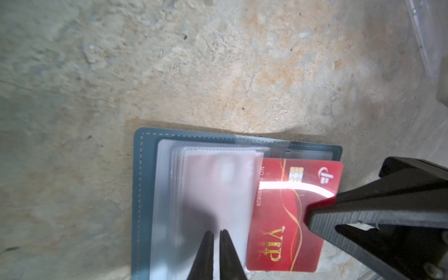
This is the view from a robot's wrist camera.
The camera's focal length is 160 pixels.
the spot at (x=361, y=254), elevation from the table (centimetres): 4.8
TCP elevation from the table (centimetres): 1.8
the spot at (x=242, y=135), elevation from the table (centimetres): 0.0
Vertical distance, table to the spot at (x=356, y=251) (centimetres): 4.6
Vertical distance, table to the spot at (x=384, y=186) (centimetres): 4.5
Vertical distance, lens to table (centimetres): 9.3
